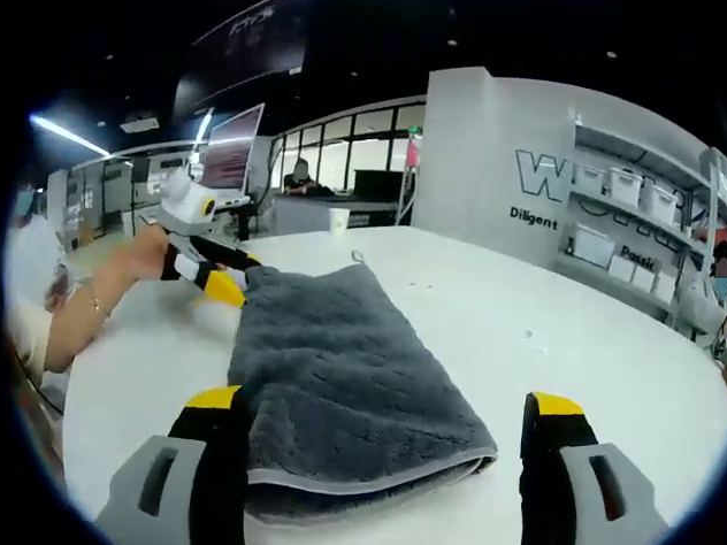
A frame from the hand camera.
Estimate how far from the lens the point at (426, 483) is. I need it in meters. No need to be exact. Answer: About 0.10 meters.
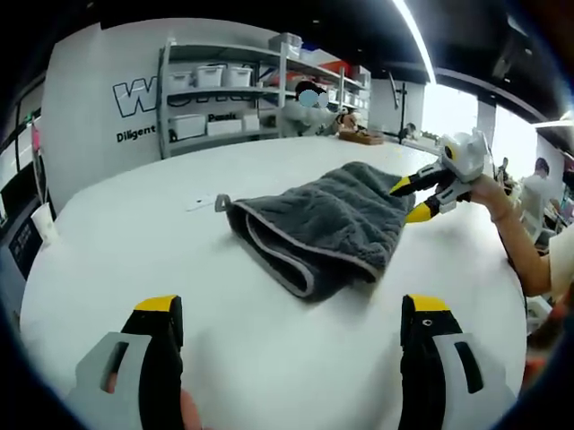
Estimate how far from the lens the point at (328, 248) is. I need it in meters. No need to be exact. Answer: About 0.18 meters.
